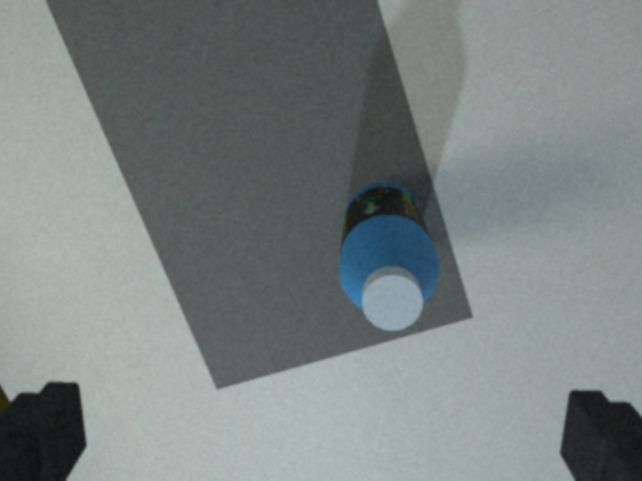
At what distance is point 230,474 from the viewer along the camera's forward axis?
536 millimetres

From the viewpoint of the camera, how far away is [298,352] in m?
0.496

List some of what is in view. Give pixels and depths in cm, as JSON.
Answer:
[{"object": "bottle", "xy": [387, 255], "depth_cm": 32.4}]

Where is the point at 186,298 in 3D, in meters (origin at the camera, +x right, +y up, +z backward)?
(-0.108, -0.047, -0.488)

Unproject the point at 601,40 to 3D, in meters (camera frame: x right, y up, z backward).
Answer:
(0.190, 0.136, -0.413)

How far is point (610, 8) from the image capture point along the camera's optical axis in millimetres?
406

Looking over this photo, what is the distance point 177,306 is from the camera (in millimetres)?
492

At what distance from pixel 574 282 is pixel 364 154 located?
7.41 inches

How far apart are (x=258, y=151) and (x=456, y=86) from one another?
0.149 m

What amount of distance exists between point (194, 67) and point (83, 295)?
0.206 meters

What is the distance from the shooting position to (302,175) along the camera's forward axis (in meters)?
0.453

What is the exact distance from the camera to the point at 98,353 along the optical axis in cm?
50.9

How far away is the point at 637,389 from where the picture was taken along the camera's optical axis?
48.6cm

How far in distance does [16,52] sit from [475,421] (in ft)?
1.493

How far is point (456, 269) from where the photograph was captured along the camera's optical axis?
466 mm

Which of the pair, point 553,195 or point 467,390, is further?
point 467,390

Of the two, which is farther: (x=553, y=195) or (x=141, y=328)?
(x=141, y=328)
